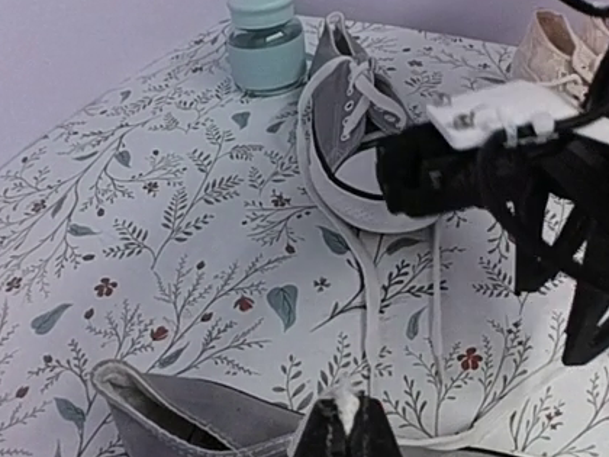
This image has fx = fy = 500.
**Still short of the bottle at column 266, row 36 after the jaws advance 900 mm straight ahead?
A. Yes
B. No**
B

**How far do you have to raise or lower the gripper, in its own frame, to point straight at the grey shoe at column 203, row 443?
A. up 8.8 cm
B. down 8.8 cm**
B

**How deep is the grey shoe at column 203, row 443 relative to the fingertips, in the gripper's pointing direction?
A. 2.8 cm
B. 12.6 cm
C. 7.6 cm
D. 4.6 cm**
D

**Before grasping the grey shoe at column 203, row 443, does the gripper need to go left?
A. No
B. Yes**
B

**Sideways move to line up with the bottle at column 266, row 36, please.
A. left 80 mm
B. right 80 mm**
A

